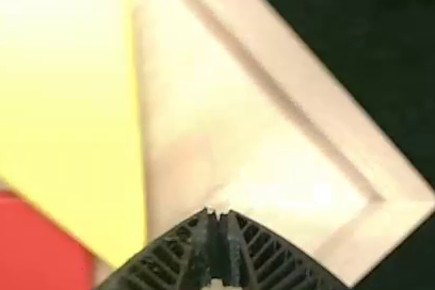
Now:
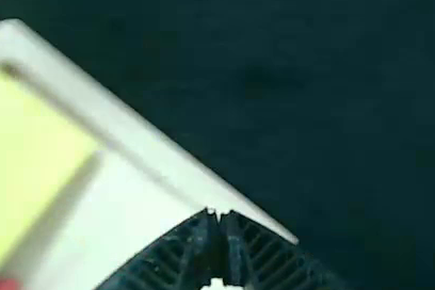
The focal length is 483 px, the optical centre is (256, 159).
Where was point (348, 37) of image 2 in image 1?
out of view
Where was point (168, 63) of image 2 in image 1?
out of view
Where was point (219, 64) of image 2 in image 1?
out of view
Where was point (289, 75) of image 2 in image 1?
out of view
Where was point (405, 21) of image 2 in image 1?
out of view
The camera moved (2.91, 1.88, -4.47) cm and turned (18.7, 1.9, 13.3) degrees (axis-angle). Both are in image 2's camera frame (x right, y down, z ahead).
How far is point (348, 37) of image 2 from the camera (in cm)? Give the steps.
In image 1: out of view, so can't triangulate
Estimated depth ≈ 18.5 cm
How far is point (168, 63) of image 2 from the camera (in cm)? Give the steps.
In image 1: out of view, so can't triangulate
Estimated depth ≈ 17.2 cm
